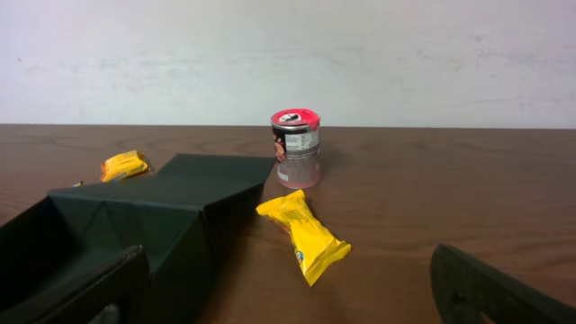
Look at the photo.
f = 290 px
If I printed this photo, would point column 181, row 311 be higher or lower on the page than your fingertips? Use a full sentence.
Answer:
In the photo, point column 181, row 311 appears lower than the fingertips.
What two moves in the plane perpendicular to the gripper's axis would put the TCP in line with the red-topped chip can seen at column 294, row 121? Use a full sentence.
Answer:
The sideways and vertical offset from the gripper's axis to the red-topped chip can seen at column 294, row 121 is 0.4 inches to the right and 1.8 inches down.
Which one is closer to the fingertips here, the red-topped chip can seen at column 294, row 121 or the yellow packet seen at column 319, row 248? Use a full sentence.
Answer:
For the red-topped chip can versus the yellow packet seen at column 319, row 248, the item nearer the tool tip is the yellow packet.
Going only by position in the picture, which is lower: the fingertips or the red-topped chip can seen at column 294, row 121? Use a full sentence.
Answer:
In the picture, the fingertips appear lower than the red-topped chip can seen at column 294, row 121.
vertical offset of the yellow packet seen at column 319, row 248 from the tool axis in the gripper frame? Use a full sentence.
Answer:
For the arm to point straight at the yellow packet seen at column 319, row 248, its up/down shift in the gripper frame is 5.2 inches down.
